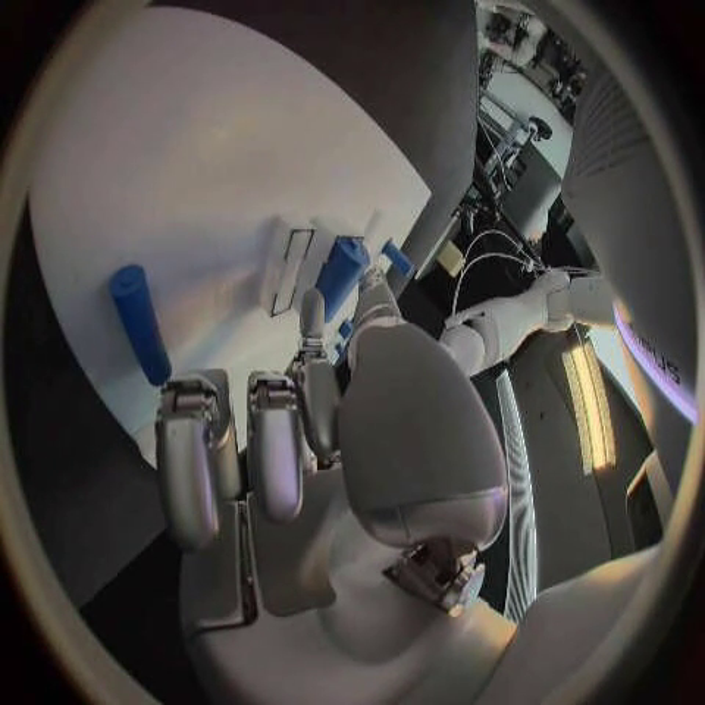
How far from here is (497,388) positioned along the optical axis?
236.9cm

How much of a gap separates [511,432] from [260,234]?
2689mm

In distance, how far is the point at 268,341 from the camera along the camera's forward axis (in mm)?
173

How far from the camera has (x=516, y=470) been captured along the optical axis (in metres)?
1.457

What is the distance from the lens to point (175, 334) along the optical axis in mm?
83

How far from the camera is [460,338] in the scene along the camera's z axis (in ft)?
1.126

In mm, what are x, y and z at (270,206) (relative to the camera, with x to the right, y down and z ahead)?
(-41, -62, 89)

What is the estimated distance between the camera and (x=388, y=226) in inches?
8.67

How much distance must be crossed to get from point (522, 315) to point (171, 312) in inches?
21.11

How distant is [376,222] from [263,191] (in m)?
0.139

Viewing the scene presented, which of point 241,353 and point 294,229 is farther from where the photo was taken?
point 241,353

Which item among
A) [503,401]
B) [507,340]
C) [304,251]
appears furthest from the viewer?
[503,401]

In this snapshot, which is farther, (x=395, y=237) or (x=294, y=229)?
(x=395, y=237)

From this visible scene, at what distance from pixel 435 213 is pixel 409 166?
0.850 ft

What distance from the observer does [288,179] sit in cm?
8.6

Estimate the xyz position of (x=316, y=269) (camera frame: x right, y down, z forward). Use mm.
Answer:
(-23, -47, 136)

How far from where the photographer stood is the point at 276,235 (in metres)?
0.103
